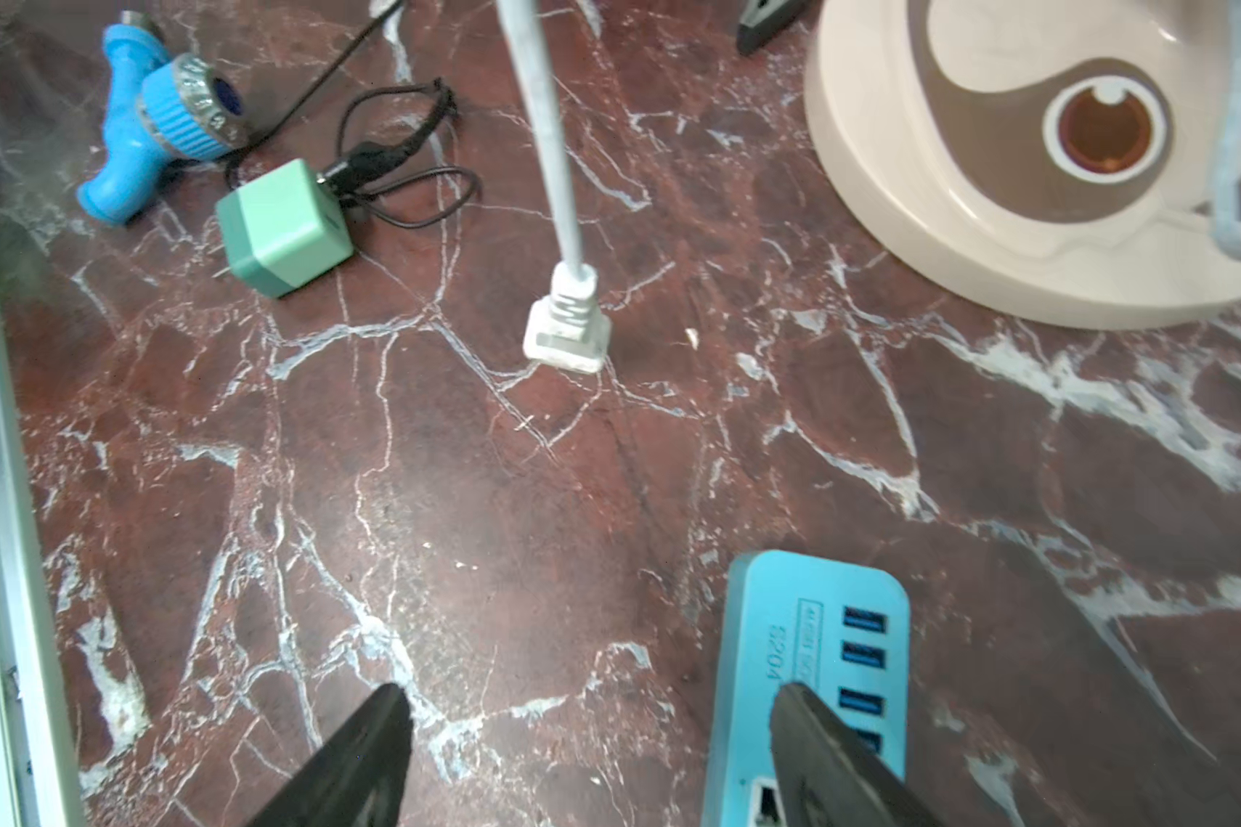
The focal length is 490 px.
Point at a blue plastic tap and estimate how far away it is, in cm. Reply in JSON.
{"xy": [172, 104], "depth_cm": 22.7}
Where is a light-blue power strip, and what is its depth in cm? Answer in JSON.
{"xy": [815, 624], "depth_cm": 15.4}
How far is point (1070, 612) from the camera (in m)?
0.171
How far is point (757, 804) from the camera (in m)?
0.144
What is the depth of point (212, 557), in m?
0.210
